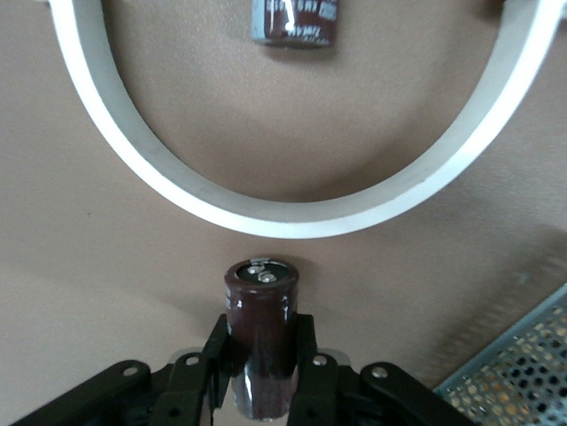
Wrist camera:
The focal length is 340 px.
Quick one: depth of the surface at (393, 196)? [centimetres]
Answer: 12.8 centimeters
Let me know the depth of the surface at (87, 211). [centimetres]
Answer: 16.0 centimeters
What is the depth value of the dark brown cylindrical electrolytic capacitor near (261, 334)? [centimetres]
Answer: 13.6 centimeters
